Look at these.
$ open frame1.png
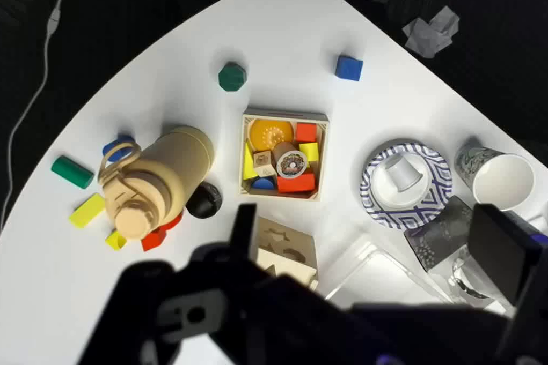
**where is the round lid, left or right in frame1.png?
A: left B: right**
A

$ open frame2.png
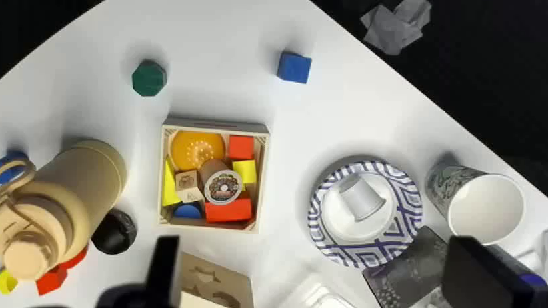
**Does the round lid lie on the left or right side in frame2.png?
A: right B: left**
B

